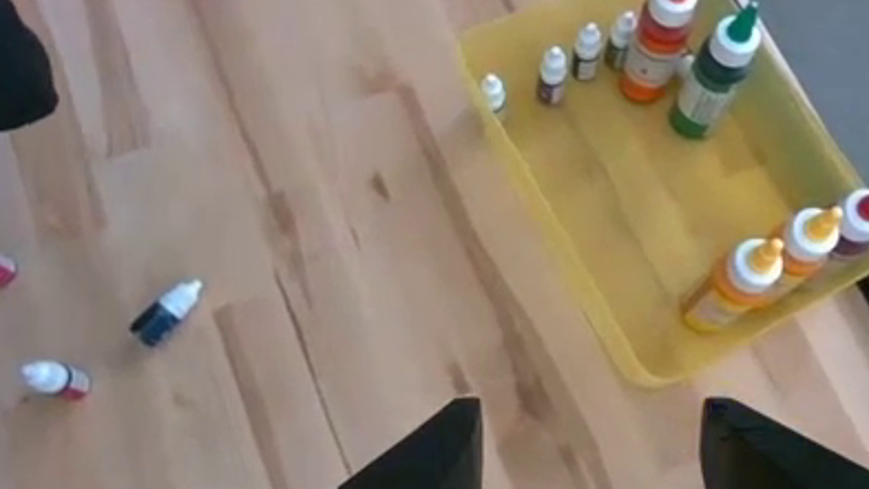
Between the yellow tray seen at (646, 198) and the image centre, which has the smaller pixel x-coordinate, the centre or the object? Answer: the centre
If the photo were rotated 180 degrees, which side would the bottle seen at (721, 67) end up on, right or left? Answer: left
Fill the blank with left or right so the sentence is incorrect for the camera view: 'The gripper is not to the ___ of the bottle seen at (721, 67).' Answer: left
